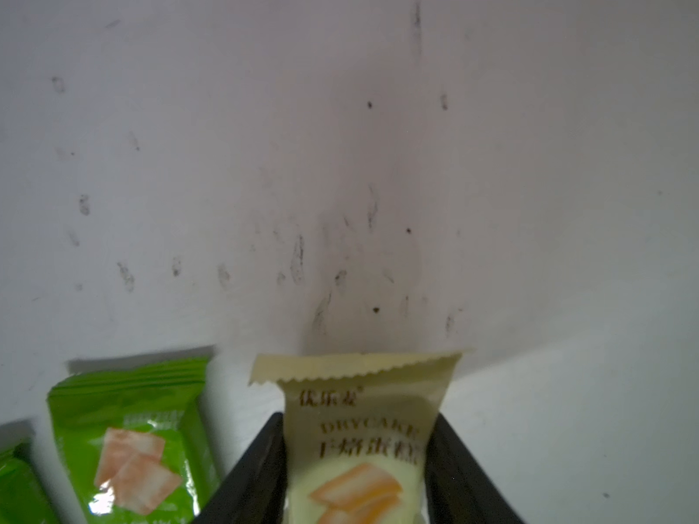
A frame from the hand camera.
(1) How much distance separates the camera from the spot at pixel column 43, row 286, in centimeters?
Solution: Roughly 10.1cm from the viewpoint.
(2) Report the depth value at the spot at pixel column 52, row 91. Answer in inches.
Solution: About 3.5in from the camera.
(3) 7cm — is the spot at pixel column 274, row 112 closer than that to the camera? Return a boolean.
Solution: False
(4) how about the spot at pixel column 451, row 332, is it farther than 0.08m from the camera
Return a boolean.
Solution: True
